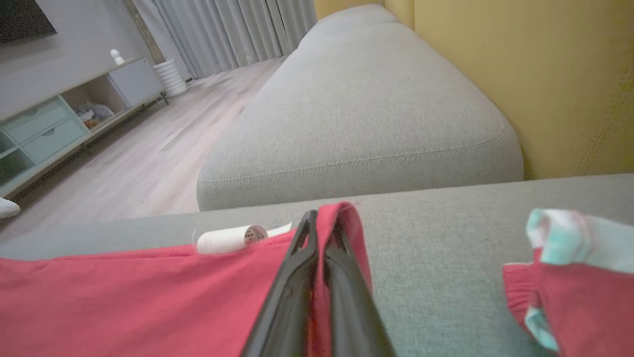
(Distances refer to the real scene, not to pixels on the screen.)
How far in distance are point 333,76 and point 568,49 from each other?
16.63 inches

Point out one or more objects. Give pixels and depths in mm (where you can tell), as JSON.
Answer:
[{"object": "garment", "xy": [124, 298]}, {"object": "small white tube", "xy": [228, 239]}, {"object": "red-and-teal cloth", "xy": [569, 278], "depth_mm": 85}]

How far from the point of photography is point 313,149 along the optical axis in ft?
1.271

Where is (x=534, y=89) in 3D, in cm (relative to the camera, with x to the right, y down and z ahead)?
(30.1, -15.2, 32.7)

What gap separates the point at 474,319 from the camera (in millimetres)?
132

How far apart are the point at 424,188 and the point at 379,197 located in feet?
0.420

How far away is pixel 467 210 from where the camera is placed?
0.201m

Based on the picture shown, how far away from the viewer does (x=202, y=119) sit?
1.867 metres

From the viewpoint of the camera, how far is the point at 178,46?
3156mm

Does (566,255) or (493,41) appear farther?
(493,41)

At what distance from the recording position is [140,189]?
1.243m

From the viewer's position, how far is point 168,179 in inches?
48.83

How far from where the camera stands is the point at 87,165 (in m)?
1.792

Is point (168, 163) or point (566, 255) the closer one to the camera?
point (566, 255)

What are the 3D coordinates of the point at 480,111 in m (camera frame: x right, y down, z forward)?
(0.245, -0.131, 0.362)

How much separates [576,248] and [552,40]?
349 millimetres

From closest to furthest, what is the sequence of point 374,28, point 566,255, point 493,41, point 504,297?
point 566,255 < point 504,297 < point 493,41 < point 374,28

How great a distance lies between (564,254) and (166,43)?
4023mm
